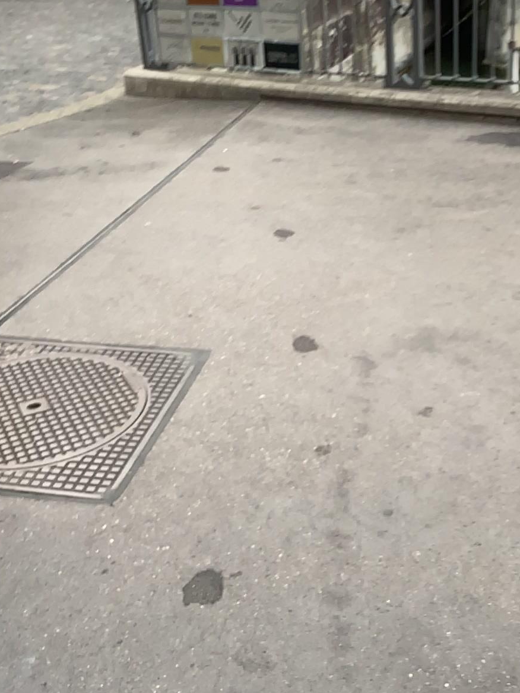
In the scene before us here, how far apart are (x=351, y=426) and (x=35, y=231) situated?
219cm

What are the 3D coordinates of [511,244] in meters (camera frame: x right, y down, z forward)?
(0.98, -0.40, 3.70)

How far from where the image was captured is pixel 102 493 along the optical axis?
7.85 feet

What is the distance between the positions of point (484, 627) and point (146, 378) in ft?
4.53

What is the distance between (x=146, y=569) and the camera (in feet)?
6.95

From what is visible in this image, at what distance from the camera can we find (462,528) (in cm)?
217

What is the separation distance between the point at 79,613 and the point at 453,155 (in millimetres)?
3506

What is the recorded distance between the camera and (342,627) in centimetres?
192

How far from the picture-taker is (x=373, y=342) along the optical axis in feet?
9.95

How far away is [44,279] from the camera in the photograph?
371 cm

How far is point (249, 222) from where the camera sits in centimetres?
415

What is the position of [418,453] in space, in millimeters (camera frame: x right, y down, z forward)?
(405, 274, 2451)

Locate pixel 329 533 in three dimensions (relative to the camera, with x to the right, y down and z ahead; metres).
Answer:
(0.16, 0.43, 2.19)

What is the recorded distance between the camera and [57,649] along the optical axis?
1.91 m

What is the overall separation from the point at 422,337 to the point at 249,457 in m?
0.84

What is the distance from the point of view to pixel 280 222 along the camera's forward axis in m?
4.11
